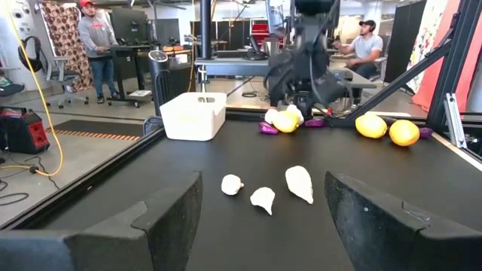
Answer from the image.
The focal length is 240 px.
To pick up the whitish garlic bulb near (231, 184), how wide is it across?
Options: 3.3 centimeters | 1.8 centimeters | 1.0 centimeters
3.3 centimeters
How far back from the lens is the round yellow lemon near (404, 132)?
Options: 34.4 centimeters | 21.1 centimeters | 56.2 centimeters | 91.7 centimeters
56.2 centimeters
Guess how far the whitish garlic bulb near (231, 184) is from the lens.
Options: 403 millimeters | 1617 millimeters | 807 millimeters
403 millimeters
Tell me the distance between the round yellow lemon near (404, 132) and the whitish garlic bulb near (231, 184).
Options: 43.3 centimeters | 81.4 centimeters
43.3 centimeters
